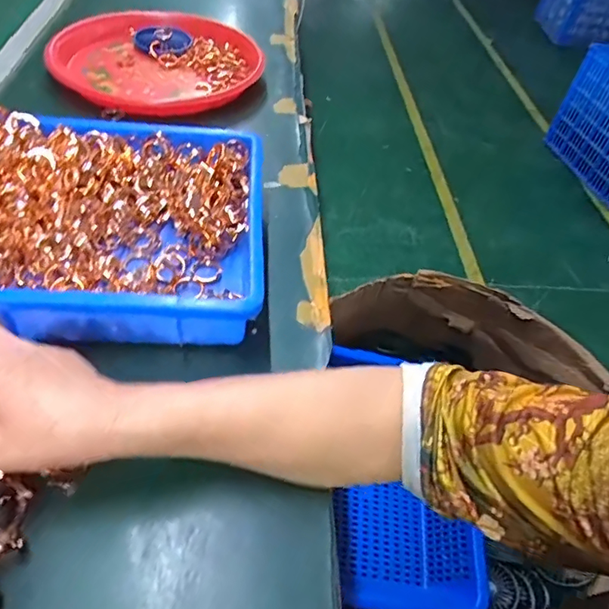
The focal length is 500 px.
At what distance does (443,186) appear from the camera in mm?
1721

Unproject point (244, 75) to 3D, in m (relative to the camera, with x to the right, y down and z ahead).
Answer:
(-0.085, -0.324, 0.689)

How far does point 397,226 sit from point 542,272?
0.525 meters

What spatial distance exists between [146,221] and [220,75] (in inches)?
12.80

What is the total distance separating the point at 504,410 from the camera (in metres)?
0.282

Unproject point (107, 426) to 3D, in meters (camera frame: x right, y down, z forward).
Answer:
(-0.109, 0.067, 0.275)

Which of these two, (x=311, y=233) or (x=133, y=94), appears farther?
(x=133, y=94)

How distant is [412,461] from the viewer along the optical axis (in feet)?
1.060

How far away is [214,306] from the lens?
35.9 cm

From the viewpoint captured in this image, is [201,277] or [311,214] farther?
[311,214]

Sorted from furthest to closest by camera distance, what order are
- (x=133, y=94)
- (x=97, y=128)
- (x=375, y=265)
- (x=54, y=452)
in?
(x=375, y=265) → (x=133, y=94) → (x=97, y=128) → (x=54, y=452)

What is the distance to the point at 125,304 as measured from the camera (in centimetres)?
35.1

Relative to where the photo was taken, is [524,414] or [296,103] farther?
[296,103]

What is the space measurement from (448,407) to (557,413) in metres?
0.060

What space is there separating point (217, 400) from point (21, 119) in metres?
0.358

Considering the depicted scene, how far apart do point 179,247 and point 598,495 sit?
1.187 feet

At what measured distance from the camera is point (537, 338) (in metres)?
0.922

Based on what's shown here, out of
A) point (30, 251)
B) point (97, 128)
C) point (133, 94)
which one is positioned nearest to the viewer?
point (30, 251)

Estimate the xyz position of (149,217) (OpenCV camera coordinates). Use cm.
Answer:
(-14.6, -8.2, 46.3)

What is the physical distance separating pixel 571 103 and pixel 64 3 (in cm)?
200.7

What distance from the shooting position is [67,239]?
0.426 m

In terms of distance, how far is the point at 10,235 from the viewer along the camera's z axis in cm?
41.1

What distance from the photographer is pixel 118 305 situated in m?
0.352
